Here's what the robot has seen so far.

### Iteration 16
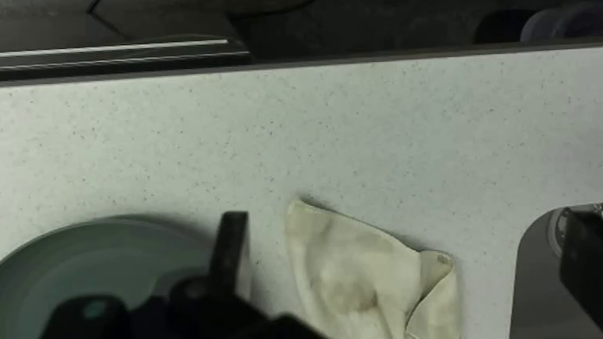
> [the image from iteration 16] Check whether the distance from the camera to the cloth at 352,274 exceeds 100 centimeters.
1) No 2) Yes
1)
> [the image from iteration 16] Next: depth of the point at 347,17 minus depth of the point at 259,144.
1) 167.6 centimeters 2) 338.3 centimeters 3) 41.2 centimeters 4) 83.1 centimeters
4)

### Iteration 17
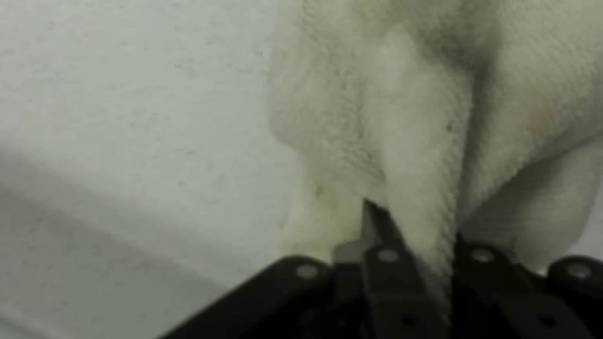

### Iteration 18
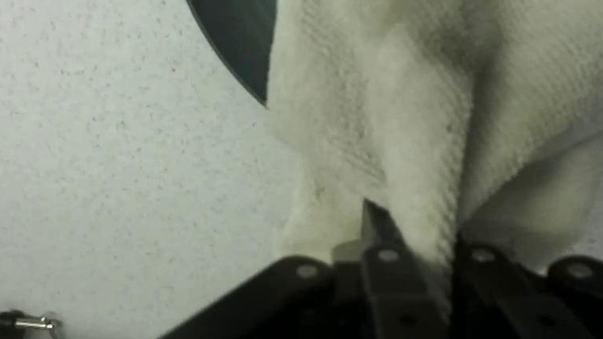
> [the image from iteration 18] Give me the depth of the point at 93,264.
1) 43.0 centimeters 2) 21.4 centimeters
1)

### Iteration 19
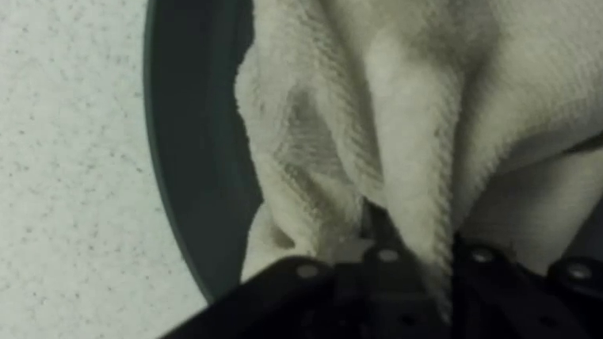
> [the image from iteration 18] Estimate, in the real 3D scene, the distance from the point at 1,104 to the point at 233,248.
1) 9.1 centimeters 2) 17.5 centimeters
2)
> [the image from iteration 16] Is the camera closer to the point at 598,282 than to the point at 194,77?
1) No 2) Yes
2)
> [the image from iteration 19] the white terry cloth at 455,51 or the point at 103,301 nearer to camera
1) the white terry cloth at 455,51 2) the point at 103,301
1)
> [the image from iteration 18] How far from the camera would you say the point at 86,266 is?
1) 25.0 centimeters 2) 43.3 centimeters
2)
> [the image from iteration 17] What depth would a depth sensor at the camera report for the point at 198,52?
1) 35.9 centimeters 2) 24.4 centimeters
1)
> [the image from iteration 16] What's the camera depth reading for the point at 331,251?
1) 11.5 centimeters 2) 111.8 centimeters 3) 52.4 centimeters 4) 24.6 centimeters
3)
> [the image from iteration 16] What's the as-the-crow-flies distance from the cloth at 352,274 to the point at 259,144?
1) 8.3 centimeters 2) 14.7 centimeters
2)
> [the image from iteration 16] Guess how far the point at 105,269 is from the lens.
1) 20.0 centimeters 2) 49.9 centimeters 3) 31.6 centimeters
2)
